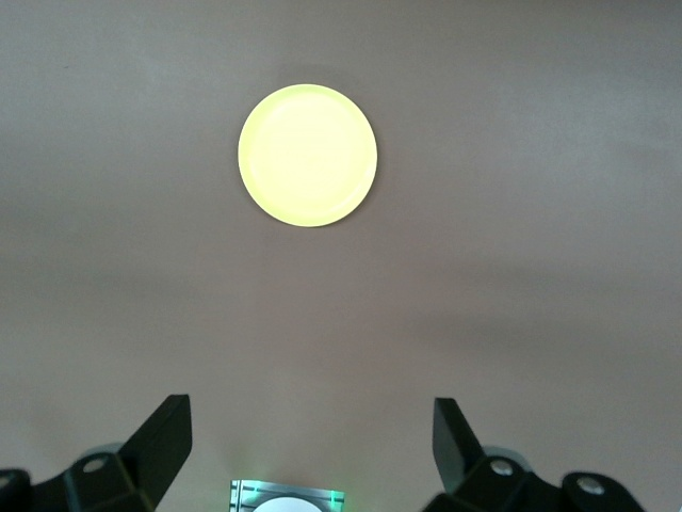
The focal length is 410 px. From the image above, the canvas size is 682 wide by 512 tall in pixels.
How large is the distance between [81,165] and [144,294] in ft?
0.66

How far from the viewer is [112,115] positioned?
1.829ft

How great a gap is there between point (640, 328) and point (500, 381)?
223 millimetres

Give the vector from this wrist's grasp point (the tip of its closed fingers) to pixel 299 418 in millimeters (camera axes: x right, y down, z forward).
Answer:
(-60, 201, 502)

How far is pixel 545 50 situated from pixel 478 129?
0.411 feet

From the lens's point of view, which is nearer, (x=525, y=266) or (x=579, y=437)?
(x=525, y=266)

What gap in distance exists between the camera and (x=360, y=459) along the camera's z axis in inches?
26.86

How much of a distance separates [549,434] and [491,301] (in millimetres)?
255

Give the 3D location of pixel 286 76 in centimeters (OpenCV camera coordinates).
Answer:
(-7.6, -23.9, 54.1)

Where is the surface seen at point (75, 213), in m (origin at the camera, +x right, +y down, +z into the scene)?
(-0.388, -0.063, 0.591)

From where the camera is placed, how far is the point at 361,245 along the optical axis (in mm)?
595

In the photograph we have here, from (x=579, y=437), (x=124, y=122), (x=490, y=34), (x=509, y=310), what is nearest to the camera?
(x=490, y=34)

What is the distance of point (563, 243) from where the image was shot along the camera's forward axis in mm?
587

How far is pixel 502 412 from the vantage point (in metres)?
0.65

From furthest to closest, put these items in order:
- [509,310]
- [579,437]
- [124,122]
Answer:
1. [579,437]
2. [509,310]
3. [124,122]

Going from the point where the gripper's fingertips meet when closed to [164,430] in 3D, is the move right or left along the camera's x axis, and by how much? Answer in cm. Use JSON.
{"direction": "left", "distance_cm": 4.5}

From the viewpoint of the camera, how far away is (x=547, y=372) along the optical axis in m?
0.64

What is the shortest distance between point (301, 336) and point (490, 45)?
0.48 meters

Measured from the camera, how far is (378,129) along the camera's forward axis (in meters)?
0.56

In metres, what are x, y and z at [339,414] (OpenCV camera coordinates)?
(-0.007, 0.252, 0.662)

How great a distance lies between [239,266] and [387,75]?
1.098 feet

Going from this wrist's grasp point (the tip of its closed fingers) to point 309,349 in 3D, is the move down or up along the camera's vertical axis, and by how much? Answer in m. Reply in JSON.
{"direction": "down", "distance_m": 0.081}

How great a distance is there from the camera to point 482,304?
0.61m

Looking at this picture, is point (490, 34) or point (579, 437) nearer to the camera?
point (490, 34)

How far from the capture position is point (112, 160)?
572 mm

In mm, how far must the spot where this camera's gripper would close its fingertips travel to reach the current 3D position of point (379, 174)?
446

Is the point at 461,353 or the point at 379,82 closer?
the point at 379,82
